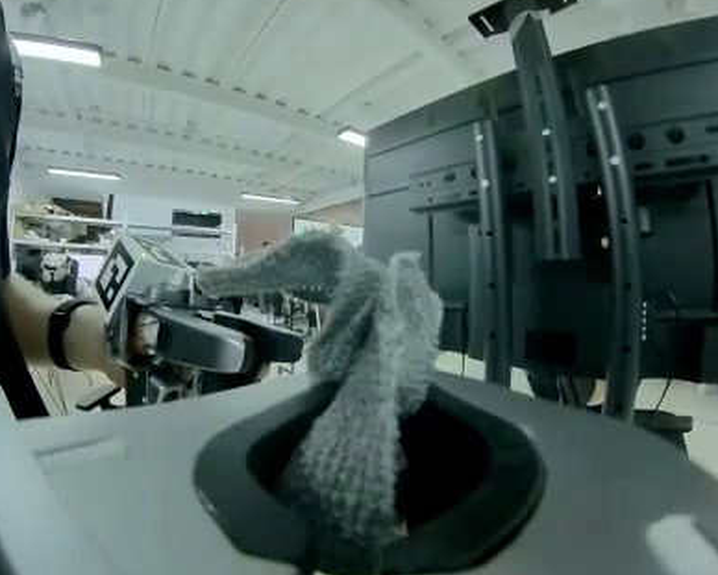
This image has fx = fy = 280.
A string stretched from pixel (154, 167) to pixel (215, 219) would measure 148 cm.
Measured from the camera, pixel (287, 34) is 151 cm away.
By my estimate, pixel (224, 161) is 384 cm from the camera.
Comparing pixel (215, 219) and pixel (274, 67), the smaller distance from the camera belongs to pixel (274, 67).
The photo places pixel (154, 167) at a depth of 409 cm.
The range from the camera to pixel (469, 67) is 178 cm.
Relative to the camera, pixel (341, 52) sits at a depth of 173 cm.
